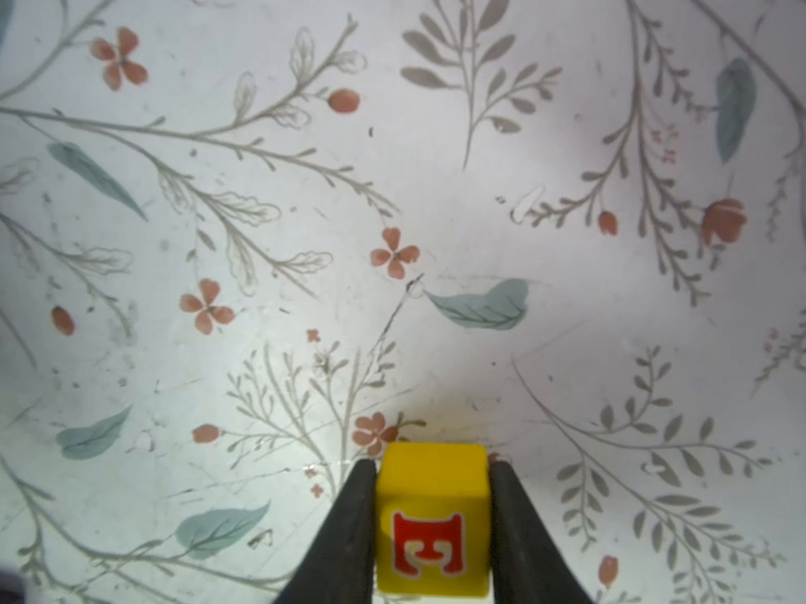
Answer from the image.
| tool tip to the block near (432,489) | 1.4 cm. |
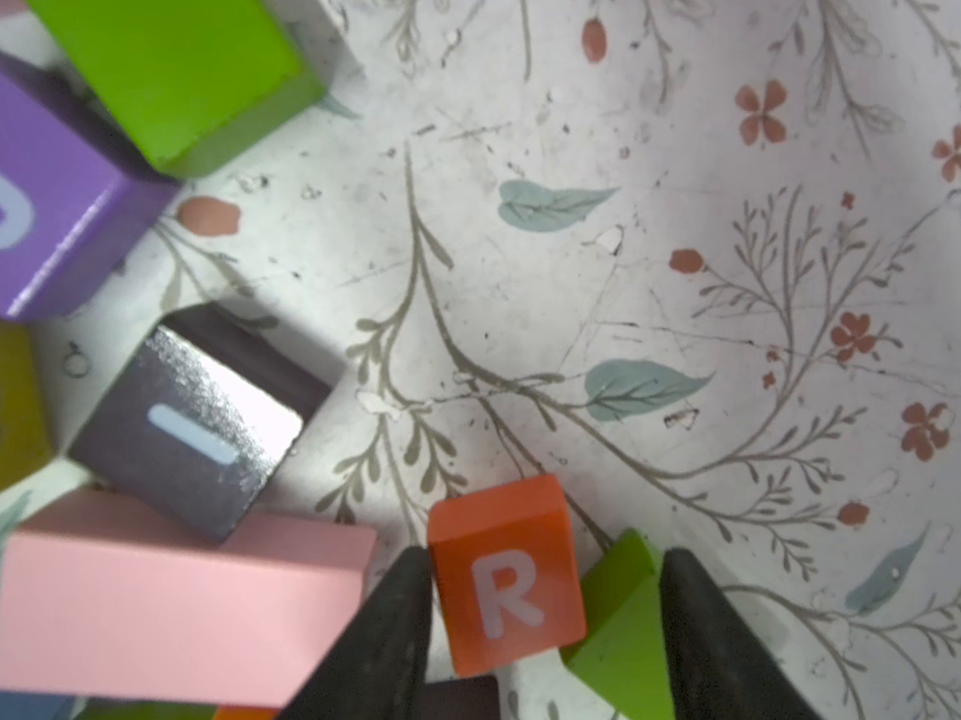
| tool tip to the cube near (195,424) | 7.1 cm. |
